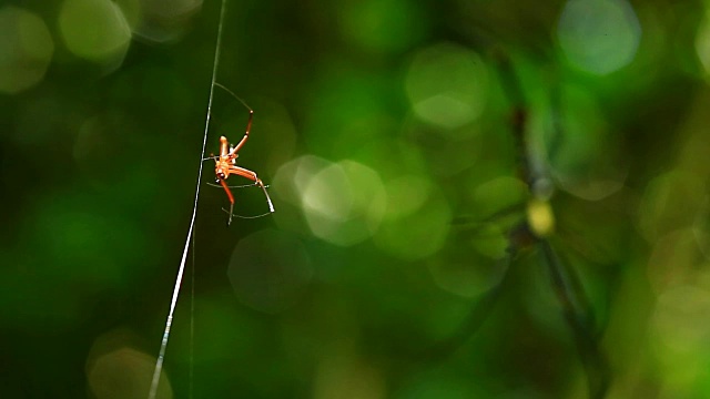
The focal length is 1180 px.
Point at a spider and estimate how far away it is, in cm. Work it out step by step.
Position in the image: (231, 163)
Endpoints: (227, 89), (231, 223)
Size in the image = √((231 − 227)² + (223 − 89)²) = 134 px
Real size ≈ 1.8 cm
Distance from the camera = focal length × real size ÷ size in the image = 1180 × 1.8 ÷ 134 = 15.9 cm
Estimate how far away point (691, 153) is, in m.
0.173
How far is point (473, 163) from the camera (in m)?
0.184
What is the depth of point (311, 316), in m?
0.182
